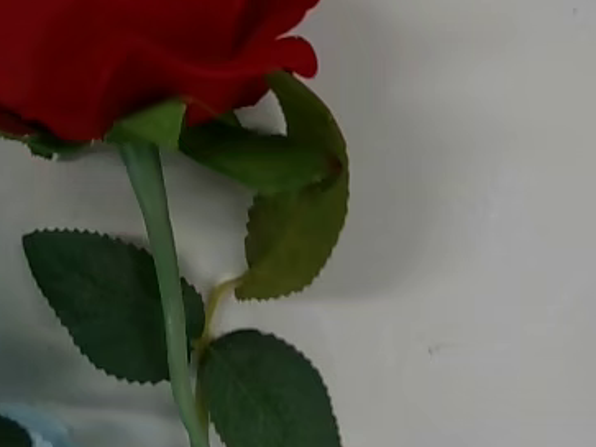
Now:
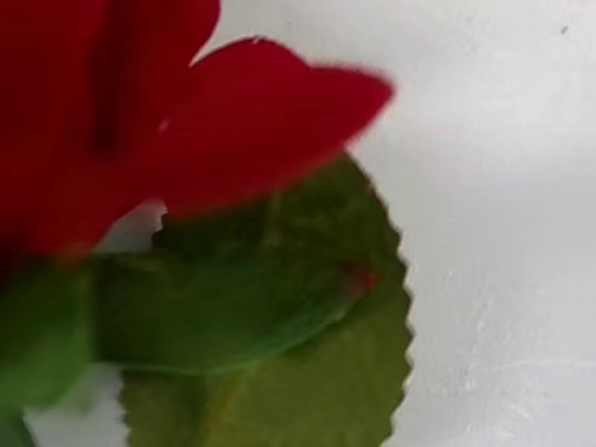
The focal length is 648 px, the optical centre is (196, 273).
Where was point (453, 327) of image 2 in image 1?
[487, 180]
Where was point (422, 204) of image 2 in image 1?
[477, 105]
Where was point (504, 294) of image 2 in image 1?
[519, 163]
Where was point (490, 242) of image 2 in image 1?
[514, 131]
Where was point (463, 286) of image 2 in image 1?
[495, 156]
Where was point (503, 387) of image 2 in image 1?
[512, 219]
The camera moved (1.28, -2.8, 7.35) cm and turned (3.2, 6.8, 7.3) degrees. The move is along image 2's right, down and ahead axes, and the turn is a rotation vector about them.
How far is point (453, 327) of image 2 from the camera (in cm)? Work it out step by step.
Same point in image 1: (487, 180)
Lens distortion: small
Without the rotation = (487, 180) rotated by (-3.2, -6.8, -7.3) degrees = (386, 190)
Disparity in y = 190 − 327 = -137 px
Pixels from centre = 190 − 273 = -83 px
Depth = (focal length × move down − pixels from centre × move ahead) ÷ disparity = (648 × (-2.8) − (-83) × 7.35) ÷ (-137) = (-1814.4 − (-610.05)) ÷ (-137) = -1204.35 ÷ (-137) = 8.8 cm
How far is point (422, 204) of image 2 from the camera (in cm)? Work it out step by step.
Same point in image 1: (477, 105)
Lens distortion: small
Without the rotation = (477, 105) rotated by (-3.2, -6.8, -7.3) degrees = (367, 121)
Disparity in y = 121 − 204 = -83 px
Pixels from centre = 121 − 273 = -152 px
Depth = (focal length × move down − pixels from centre × move ahead) ÷ disparity = (648 × (-2.8) − (-152) × 7.35) ÷ (-83) = (-1814.4 − (-1117.2)) ÷ (-83) = -697.2 ÷ (-83) = 8.4 cm
